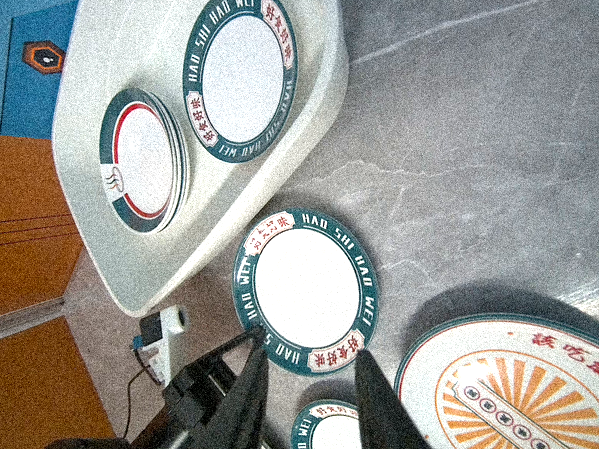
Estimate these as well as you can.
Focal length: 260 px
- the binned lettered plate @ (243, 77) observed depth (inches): 12.0
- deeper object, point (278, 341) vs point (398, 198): point (278, 341)
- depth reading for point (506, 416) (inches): 8.7
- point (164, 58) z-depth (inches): 14.9
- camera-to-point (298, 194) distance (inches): 12.0
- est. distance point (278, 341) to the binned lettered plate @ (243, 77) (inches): 12.1
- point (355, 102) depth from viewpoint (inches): 9.9
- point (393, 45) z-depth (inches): 8.9
